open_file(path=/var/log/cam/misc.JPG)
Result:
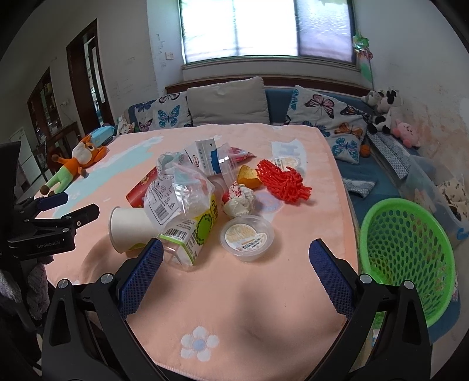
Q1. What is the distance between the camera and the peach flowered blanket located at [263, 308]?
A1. approx. 6.9in

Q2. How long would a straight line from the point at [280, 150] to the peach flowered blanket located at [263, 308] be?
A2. approx. 15.0in

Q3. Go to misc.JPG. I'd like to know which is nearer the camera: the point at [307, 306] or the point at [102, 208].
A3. the point at [307, 306]

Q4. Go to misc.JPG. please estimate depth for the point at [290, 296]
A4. approx. 7.1in

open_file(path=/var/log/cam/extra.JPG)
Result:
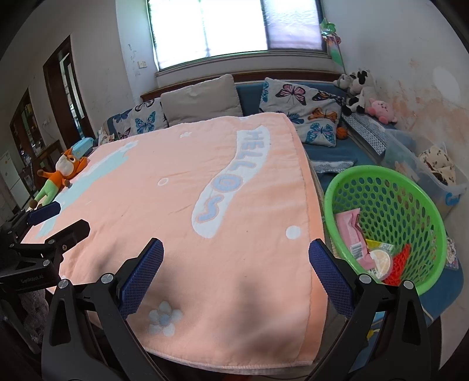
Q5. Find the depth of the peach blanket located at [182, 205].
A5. approx. 11.7in

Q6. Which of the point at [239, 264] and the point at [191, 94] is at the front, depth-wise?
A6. the point at [239, 264]

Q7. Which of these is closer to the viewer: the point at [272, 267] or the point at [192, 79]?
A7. the point at [272, 267]

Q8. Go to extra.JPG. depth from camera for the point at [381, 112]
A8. approx. 29.6in

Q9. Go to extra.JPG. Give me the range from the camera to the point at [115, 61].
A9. approx. 44.7in

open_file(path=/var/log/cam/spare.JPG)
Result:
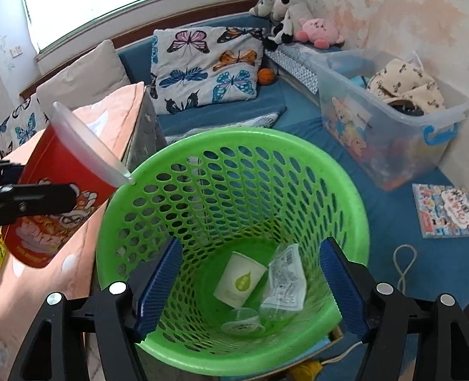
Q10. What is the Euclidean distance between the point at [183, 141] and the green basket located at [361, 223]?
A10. approx. 8.9in

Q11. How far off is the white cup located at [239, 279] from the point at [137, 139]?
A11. approx. 11.5in

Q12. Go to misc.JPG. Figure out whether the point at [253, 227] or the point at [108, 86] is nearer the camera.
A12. the point at [253, 227]

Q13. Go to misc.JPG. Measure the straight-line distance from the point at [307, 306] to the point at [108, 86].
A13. approx. 94.7in

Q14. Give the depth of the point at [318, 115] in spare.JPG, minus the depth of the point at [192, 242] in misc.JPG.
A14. 23.9in

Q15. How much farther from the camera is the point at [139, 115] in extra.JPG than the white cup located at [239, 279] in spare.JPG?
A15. 35.1in

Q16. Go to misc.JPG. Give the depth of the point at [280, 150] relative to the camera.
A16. approx. 18.1in

